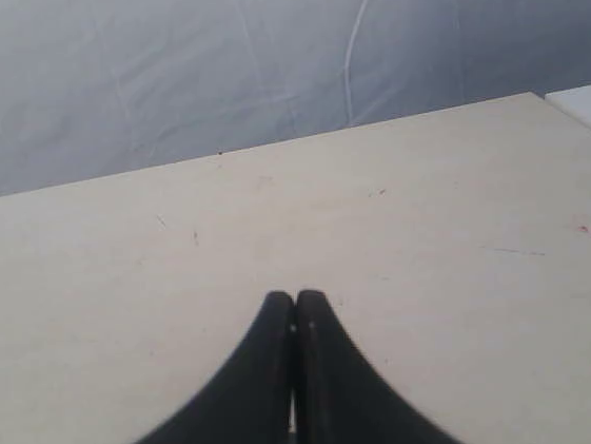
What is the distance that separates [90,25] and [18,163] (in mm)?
259

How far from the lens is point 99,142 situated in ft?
2.731

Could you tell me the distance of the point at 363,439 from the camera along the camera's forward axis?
65 millimetres

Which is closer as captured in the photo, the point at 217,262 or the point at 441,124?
the point at 217,262

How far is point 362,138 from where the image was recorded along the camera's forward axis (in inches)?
26.99

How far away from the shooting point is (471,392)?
0.341 m

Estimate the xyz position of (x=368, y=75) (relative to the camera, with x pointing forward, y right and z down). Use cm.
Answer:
(82.5, 11.7, -23.6)

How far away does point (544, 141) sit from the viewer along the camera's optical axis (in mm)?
603

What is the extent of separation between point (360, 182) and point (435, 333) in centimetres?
23.9

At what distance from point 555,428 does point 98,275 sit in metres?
0.405

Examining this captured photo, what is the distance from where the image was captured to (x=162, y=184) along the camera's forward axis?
2.172 feet

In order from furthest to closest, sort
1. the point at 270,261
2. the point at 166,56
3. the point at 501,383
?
the point at 166,56, the point at 270,261, the point at 501,383

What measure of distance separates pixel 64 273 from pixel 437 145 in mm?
446

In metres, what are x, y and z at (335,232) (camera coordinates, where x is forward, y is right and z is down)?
(0.514, 0.040, 0.010)

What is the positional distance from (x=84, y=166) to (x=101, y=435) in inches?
23.07

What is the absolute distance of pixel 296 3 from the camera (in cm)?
74.9

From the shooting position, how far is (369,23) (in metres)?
0.777

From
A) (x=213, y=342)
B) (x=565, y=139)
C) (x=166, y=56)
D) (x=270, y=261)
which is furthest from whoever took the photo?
(x=166, y=56)

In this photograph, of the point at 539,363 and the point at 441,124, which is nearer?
the point at 539,363

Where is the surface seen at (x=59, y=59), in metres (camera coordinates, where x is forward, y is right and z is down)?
(0.748, -0.341, -0.235)

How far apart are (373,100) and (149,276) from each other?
510 mm

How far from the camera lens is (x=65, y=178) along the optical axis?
2.819 feet
